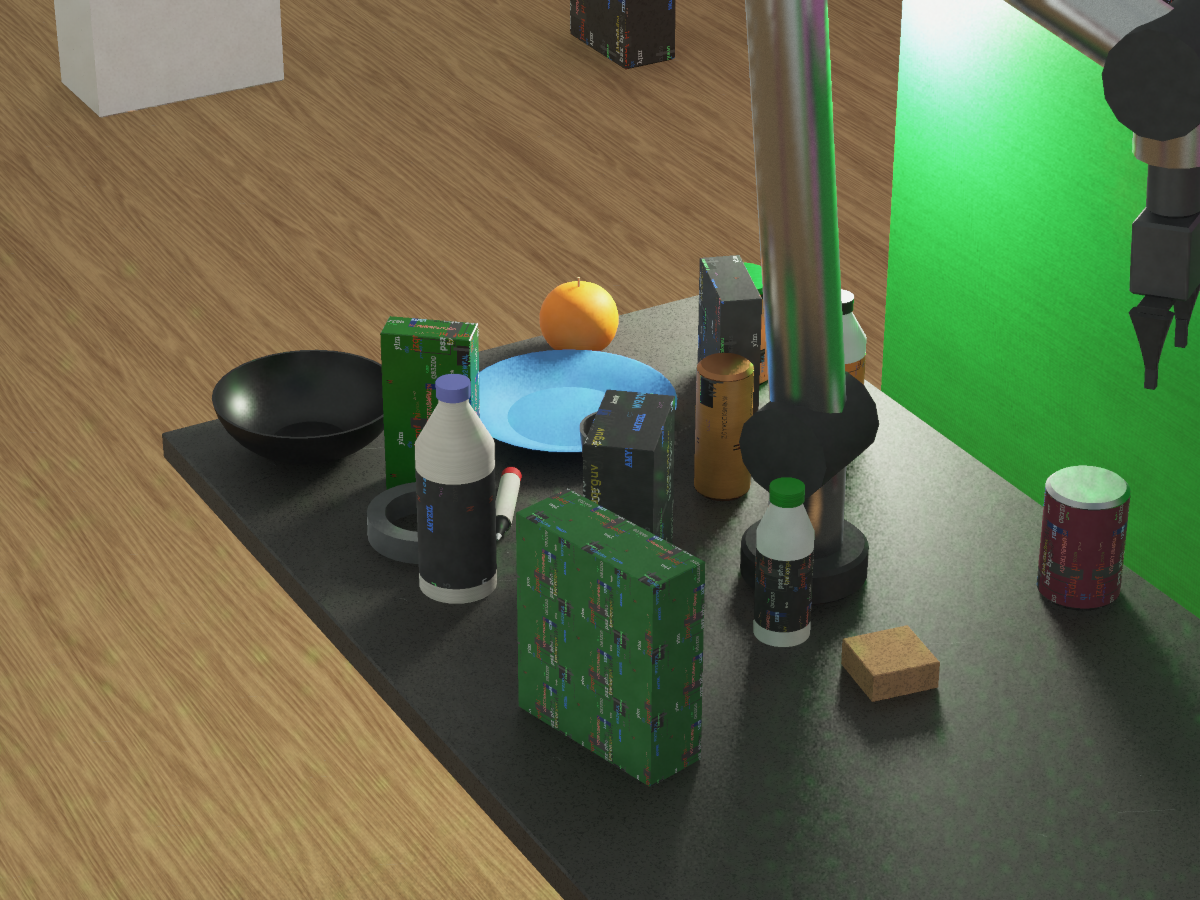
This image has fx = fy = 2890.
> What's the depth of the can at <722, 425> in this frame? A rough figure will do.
2.7 m.
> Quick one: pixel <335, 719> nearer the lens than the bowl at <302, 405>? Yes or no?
No.
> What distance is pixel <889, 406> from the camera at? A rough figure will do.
2.9 m.
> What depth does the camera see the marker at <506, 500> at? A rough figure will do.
2.7 m.
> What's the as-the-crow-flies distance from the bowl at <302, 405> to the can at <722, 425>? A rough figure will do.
0.4 m.
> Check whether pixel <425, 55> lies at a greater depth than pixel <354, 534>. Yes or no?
Yes.
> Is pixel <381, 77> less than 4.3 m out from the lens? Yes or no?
No.
